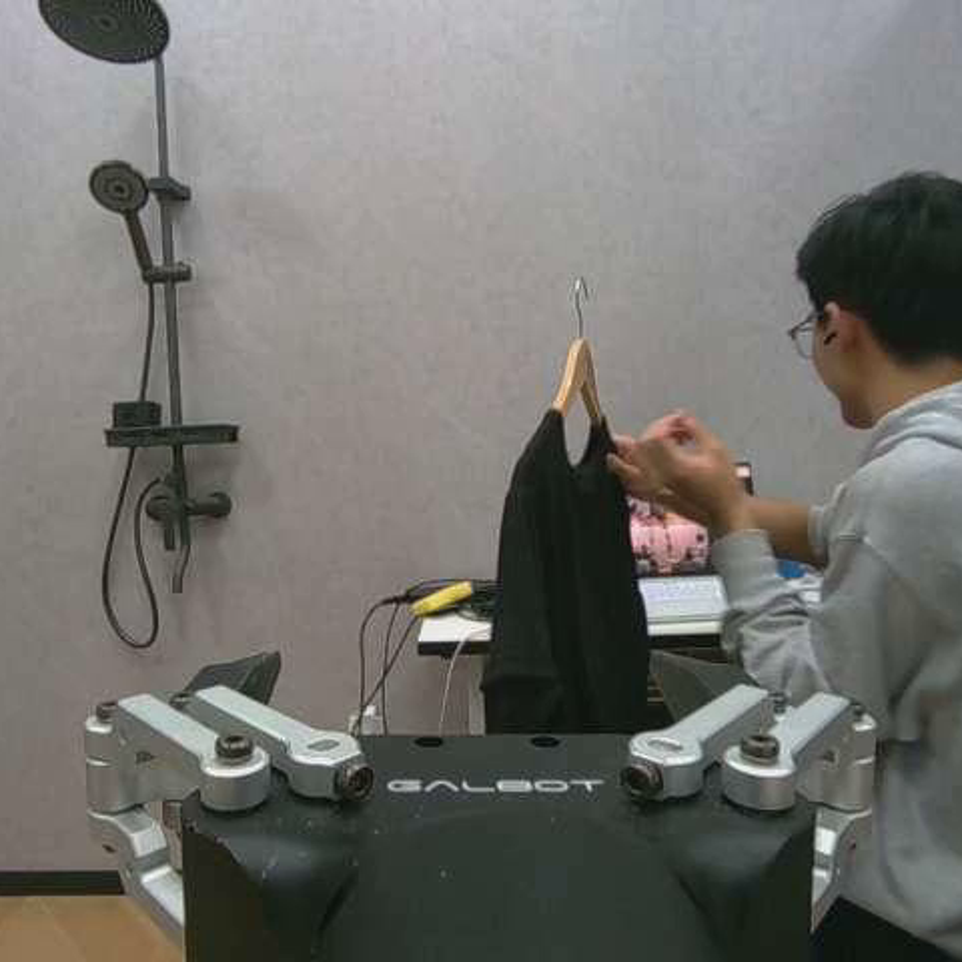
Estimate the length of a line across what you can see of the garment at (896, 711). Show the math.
Physical span: about 48.0 cm
Edge pixels: (896, 409), (896, 924)
Span in pixels = 924 - 409 = 515 px
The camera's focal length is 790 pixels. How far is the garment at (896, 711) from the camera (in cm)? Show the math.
Distance from the camera = focal length * physical span / span in pixels = 790 * 48.0 / 515 = 73.6 cm
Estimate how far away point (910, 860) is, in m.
0.716
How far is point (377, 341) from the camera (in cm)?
181.0
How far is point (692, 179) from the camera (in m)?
1.748
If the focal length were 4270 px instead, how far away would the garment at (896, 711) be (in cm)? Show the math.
Distance from the camera = focal length * physical span / span in pixels = 4270 * 48.0 / 515 = 398.0 cm
